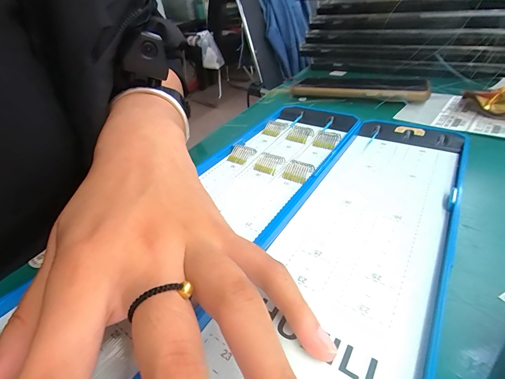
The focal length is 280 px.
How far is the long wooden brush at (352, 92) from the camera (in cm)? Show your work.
Edges: (290, 92), (431, 94)
True size across the line of sight ≈ 17.6 cm
Size in pixels = sqrt((431 - 290)^2 + (94 - 92)^2) = 141 px
Depth = focal length * true size / size in pixels = 280 * 17.6 / 141 = 35.0 cm
